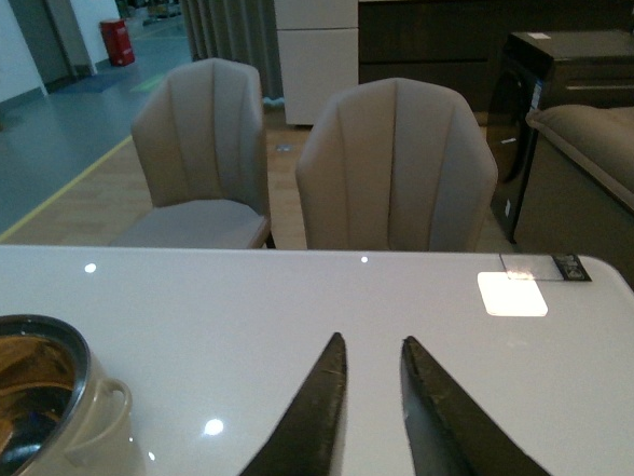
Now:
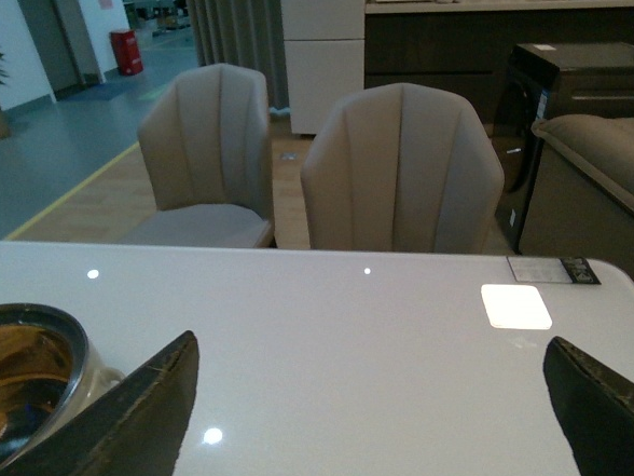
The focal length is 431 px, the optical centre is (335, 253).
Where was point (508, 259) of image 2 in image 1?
[501, 257]
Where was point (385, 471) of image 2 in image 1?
[381, 470]
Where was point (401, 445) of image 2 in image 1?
[397, 445]
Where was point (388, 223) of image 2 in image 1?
[383, 219]
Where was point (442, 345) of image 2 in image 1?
[436, 345]
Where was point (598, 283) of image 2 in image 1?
[589, 280]
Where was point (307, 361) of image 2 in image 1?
[305, 362]
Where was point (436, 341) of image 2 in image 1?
[430, 340]
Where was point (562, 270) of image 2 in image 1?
[554, 267]
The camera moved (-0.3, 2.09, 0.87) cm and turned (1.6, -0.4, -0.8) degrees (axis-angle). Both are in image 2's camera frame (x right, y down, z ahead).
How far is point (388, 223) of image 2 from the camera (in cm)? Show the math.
Match in image 1: (383, 219)
Lens distortion: small
Corrected for the turn = (383, 219) rotated by (-1.6, 0.4, 0.8) degrees = (386, 232)
Shift in y = 232 - 223 = 9 px, too small to triangulate
Depth ~ 110.0 cm
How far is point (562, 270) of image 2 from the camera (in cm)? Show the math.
Match in image 1: (554, 267)
Lens distortion: small
Corrected for the turn = (554, 267) rotated by (-1.6, 0.4, 0.8) degrees = (558, 282)
Shift in y = 282 - 270 = 12 px
Pixels from centre = 282 - 253 = 29 px
Depth = (focal length * move down - pixels from centre * move ahead) / shift = (431 * 2.09 - 29 * 0.87) / 12 = (900.79 - 25.23) / 12 = 875.56 / 12 = 73.0 cm
